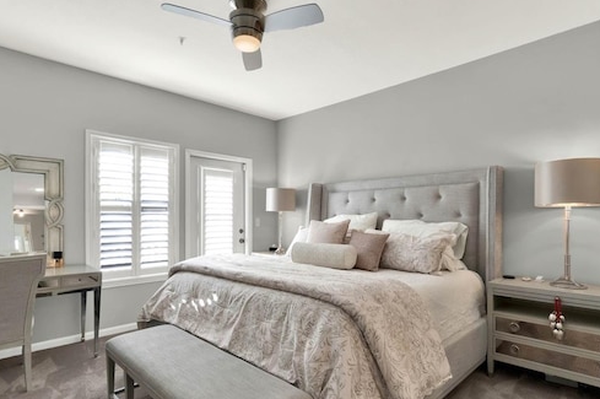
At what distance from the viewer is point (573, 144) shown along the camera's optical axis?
276cm

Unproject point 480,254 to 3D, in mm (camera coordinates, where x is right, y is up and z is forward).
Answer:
(1591, -495, 3057)

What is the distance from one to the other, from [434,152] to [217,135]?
268 centimetres

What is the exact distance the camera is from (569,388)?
2481 millimetres

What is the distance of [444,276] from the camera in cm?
263

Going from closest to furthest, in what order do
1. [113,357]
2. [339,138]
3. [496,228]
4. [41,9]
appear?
[113,357], [41,9], [496,228], [339,138]

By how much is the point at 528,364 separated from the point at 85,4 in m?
4.06

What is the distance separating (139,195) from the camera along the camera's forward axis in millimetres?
3819

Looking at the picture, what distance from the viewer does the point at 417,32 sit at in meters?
2.82

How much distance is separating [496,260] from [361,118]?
7.20 feet

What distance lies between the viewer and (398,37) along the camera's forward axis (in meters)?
2.90

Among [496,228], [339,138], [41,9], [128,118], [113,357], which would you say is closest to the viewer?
[113,357]

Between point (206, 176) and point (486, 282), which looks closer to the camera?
point (486, 282)

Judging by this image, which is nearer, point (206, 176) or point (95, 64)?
point (95, 64)

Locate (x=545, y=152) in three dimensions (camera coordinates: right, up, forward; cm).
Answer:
(201, 37, 289)

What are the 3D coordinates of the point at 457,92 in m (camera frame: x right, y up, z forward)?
(1.52, 1.03, 3.44)

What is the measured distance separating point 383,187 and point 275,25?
7.07 feet

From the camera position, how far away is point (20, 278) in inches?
93.0

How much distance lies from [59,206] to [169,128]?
1461mm

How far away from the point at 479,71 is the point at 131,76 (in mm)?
3450

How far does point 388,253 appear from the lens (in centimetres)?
298

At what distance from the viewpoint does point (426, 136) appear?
144 inches

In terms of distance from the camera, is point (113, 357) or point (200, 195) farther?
point (200, 195)
